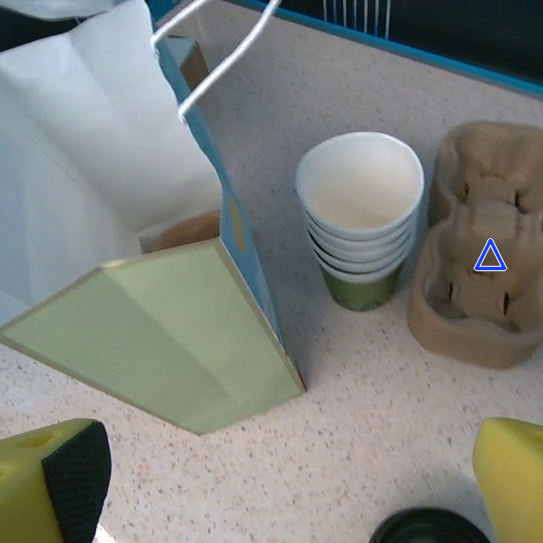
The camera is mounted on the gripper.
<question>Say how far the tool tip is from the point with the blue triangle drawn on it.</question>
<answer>324 millimetres</answer>
